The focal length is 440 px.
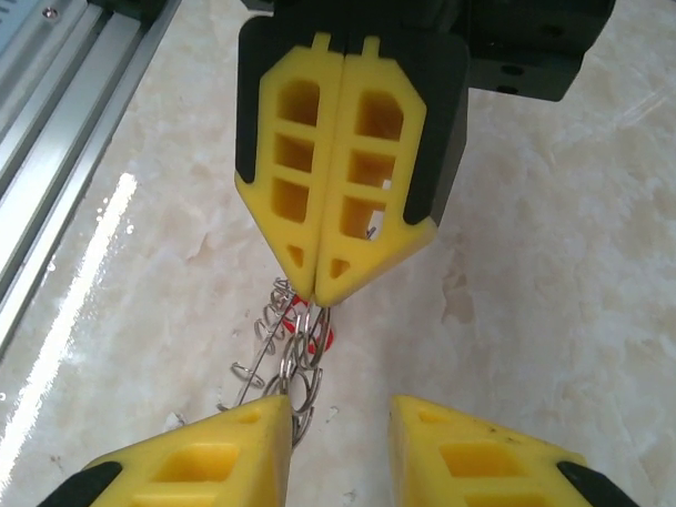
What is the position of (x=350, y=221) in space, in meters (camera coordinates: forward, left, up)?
(0.110, -0.003, 0.008)

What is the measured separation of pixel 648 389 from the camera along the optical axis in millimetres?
354

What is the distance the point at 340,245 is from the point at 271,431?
4.8 cm

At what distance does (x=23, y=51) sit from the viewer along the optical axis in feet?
1.032

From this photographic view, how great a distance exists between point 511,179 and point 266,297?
0.248 metres

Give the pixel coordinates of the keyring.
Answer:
(298,365)

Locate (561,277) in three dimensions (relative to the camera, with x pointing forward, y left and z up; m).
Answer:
(0.371, -0.191, -0.021)

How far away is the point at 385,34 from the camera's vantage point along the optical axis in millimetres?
88

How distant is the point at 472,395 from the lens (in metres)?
0.312

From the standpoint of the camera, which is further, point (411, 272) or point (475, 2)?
point (411, 272)

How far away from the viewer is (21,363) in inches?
9.71

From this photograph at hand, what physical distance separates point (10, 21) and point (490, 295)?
41.7 cm

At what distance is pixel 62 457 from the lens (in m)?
0.236

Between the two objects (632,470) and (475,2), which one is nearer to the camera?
(475,2)

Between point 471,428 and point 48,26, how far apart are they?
404mm

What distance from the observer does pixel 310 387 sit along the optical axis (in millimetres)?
283

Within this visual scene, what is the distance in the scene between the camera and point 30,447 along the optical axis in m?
0.234

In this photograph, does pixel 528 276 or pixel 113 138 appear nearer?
pixel 113 138
